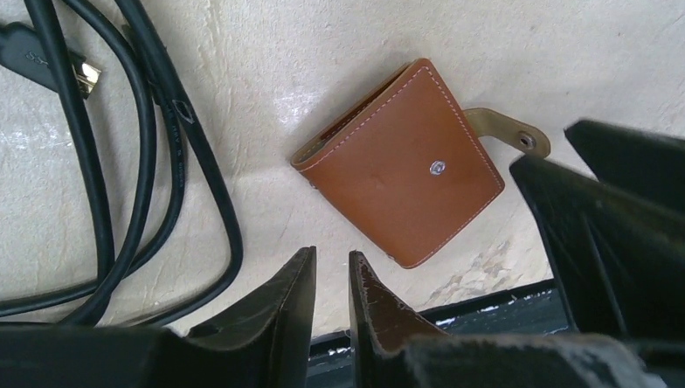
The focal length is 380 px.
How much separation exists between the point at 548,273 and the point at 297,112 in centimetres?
28.1

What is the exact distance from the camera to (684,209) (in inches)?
5.97

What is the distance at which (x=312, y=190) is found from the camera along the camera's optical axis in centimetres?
19.5

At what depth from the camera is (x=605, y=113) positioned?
0.25 meters

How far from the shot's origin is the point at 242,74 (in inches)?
6.04

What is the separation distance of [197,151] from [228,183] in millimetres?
33

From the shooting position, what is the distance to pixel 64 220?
0.16 metres

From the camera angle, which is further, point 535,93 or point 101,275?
point 535,93

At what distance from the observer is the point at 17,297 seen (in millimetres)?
167

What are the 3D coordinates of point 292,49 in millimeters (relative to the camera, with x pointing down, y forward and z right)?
(-60, 155, -21)

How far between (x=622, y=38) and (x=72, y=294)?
321 mm

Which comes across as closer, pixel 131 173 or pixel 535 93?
pixel 131 173

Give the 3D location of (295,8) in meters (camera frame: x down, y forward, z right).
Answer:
(-0.073, 0.148, -0.018)

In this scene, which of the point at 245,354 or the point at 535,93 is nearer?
the point at 245,354

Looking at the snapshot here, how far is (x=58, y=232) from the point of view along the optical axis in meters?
0.16

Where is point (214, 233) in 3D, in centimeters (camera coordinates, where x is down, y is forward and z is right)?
(2.0, 18.7, -6.3)

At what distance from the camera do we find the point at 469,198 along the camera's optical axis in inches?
8.20

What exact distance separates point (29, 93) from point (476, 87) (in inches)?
7.60

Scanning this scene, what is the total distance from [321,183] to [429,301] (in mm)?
161

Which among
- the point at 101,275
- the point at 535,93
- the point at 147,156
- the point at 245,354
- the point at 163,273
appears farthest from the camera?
the point at 535,93

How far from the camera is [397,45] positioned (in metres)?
0.17

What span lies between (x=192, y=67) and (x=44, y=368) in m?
0.14

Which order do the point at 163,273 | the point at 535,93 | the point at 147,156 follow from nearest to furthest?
the point at 147,156 < the point at 163,273 < the point at 535,93
